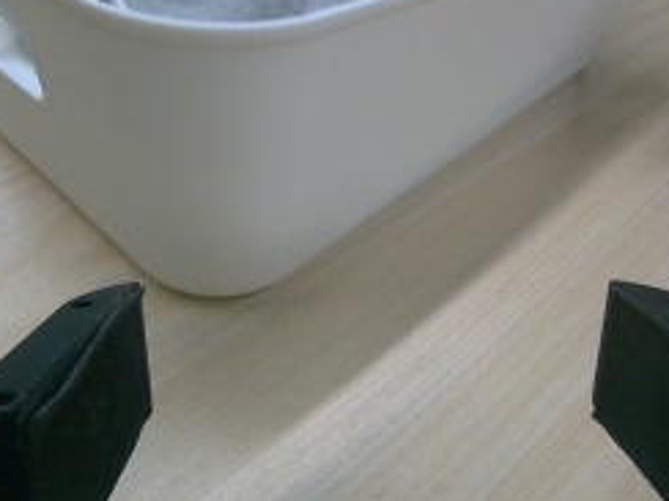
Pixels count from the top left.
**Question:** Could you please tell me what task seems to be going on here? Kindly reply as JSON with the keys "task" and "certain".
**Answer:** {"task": "possibly approaching a container or its contents with an open gripper", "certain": false}

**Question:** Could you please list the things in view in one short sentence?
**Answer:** In view are a white container with something greyish inside, a light wood-grain surface and two dark gripper jaws.

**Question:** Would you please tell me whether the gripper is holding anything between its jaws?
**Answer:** No, there is nothing held between the jaws.

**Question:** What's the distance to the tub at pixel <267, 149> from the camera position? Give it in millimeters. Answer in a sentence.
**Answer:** Along the camera's viewing axis, the tub at pixel <267, 149> is 139 millimetres out.

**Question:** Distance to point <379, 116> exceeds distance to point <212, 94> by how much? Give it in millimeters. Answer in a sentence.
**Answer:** The depth of point <379, 116> minus the depth of point <212, 94> comes out to 40 millimetres.

